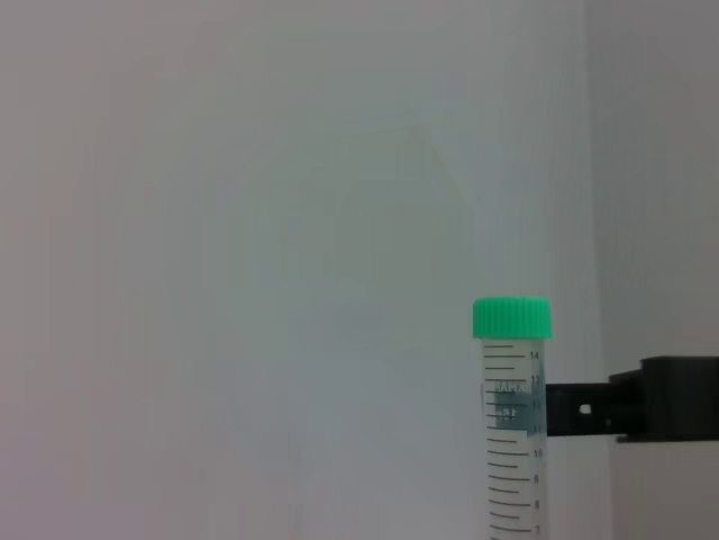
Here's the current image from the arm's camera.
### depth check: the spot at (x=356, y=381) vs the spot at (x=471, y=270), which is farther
the spot at (x=471, y=270)

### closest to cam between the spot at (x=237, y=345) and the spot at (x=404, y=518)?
the spot at (x=237, y=345)

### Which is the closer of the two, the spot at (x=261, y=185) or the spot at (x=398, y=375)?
the spot at (x=261, y=185)

